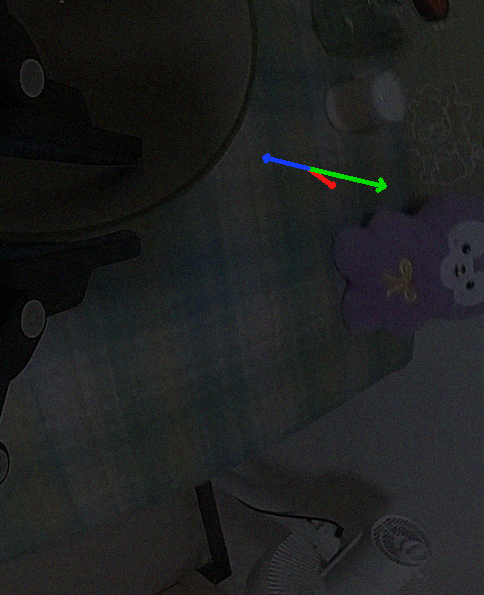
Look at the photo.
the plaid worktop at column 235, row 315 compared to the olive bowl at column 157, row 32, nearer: The olive bowl
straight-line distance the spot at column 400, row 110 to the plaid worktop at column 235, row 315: 268 millimetres
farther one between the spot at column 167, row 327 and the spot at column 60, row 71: The spot at column 167, row 327
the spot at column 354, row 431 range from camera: 780 millimetres
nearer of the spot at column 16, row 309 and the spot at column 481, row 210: The spot at column 16, row 309
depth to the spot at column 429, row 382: 645 millimetres
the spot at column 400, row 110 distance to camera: 456 millimetres
